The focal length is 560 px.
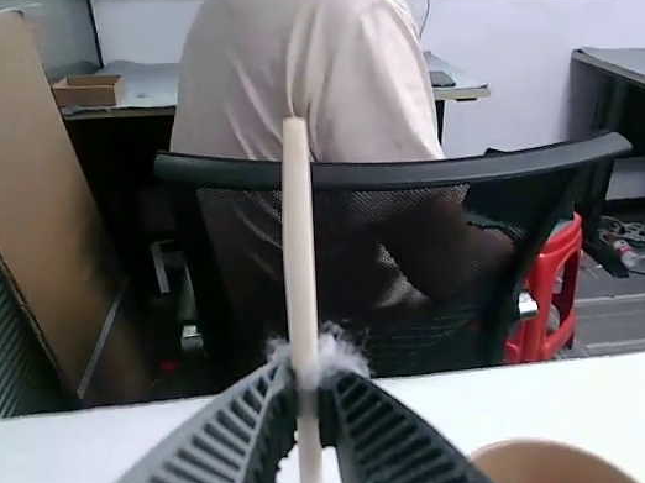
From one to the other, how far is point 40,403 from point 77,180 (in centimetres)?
53.7

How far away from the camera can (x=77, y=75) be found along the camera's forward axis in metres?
1.649

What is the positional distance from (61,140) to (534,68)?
169.5 cm

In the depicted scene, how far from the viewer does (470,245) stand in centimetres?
66.5

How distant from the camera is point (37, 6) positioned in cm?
142.7

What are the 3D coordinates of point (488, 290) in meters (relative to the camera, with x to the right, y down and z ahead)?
(0.221, 0.066, 0.737)

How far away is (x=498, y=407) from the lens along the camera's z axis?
46.2 cm

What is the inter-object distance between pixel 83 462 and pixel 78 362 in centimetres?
88.0

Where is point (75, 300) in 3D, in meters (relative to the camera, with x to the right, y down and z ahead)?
(-0.557, 0.135, 1.273)

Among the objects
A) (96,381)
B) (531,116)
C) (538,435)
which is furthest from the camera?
(531,116)

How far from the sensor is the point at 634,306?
1.846 metres

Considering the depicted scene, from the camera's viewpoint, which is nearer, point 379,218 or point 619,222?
point 379,218

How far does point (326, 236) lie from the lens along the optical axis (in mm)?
632

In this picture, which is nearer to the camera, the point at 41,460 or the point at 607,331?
the point at 41,460

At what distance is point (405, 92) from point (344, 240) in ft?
0.611

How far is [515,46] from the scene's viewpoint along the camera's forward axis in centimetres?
211.2

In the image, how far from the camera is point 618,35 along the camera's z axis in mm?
2108

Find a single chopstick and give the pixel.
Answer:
(297, 237)
